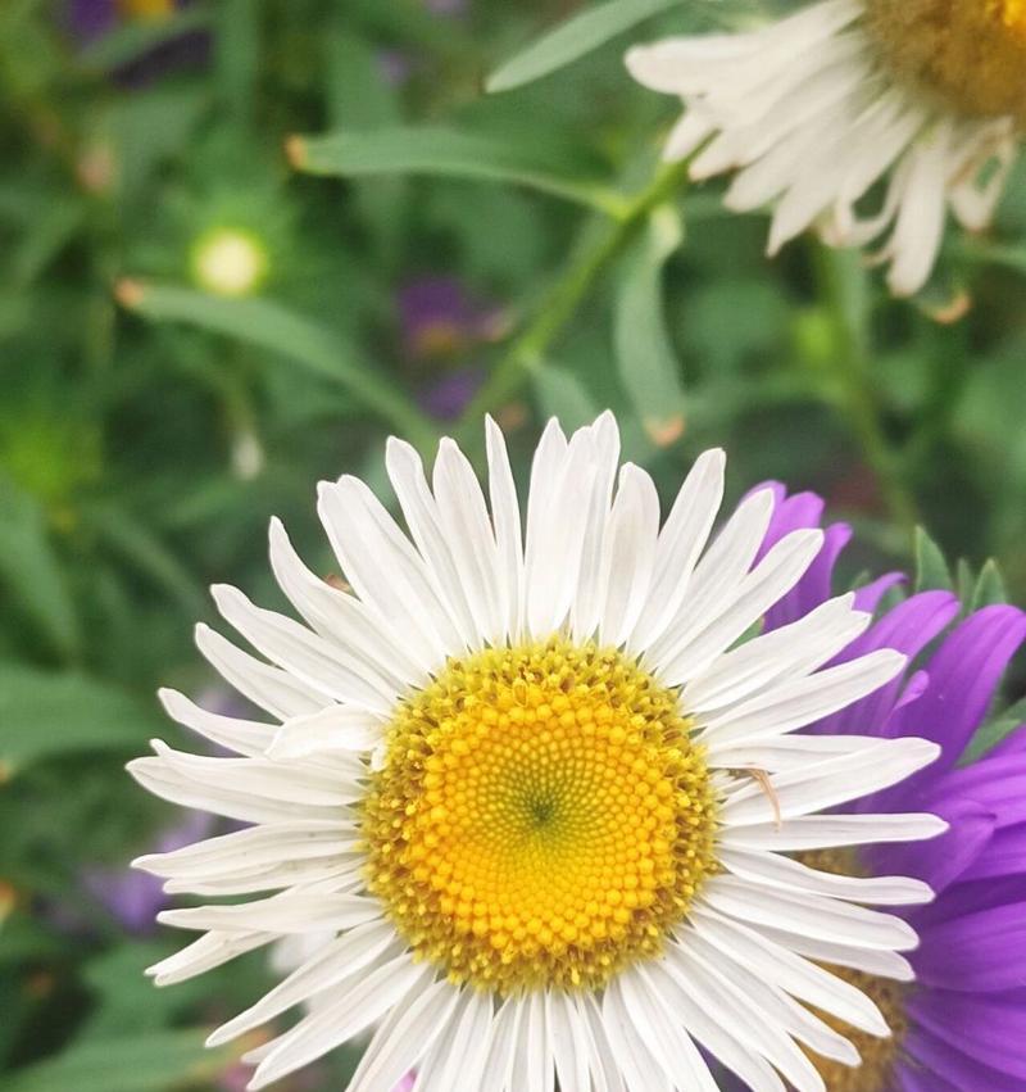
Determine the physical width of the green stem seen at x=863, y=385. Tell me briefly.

Approximately 3 millimeters.

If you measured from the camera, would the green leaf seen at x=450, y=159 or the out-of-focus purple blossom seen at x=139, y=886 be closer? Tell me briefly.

The green leaf, I think.

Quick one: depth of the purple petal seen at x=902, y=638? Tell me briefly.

Somewhere near 131 millimeters.

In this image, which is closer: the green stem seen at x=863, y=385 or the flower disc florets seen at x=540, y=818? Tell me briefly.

The closer one is the flower disc florets.

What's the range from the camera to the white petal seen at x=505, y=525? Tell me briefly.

Maybe 131 millimeters.

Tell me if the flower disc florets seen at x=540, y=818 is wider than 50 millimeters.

No.

